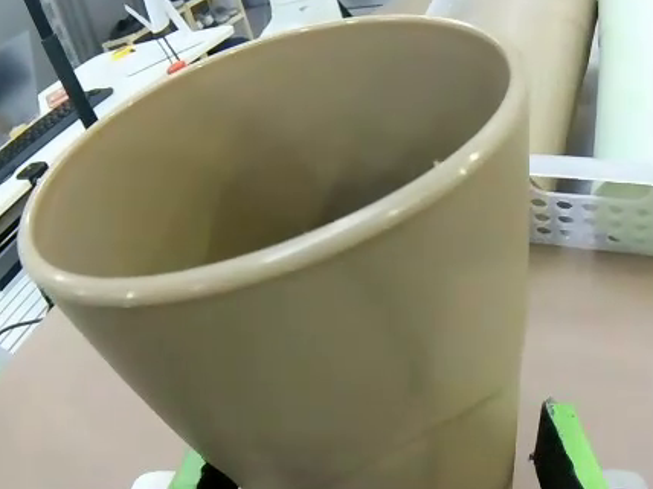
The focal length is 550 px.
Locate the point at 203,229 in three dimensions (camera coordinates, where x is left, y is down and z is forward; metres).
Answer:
(0.027, -0.003, 0.119)

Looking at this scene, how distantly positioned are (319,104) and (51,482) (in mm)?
236

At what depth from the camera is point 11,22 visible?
7.442 feet

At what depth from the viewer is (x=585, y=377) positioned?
203 millimetres

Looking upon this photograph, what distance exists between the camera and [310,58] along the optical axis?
0.113m

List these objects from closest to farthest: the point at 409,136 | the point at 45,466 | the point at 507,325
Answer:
1. the point at 507,325
2. the point at 409,136
3. the point at 45,466

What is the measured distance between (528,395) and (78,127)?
979mm

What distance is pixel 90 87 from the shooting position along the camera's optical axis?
117.6 cm

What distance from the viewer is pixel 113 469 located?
236 mm

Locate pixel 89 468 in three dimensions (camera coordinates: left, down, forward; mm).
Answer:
(118, 108, 240)

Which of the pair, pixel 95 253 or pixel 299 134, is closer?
pixel 95 253

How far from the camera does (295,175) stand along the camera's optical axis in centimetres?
12.6

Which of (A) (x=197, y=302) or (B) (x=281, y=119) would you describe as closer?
(A) (x=197, y=302)

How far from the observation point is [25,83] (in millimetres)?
1088

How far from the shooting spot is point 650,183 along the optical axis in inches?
7.29

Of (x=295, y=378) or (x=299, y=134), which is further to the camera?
(x=299, y=134)

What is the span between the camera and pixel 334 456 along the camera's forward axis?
8.3 cm

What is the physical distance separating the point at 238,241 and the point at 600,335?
16.9cm

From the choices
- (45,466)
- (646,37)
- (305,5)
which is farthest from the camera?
(305,5)

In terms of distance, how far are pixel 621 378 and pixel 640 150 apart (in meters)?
0.095

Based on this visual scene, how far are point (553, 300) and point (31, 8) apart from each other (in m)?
0.674

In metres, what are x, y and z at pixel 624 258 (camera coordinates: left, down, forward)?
(-0.145, 0.006, 0.245)

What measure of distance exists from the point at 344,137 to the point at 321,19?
81.3cm
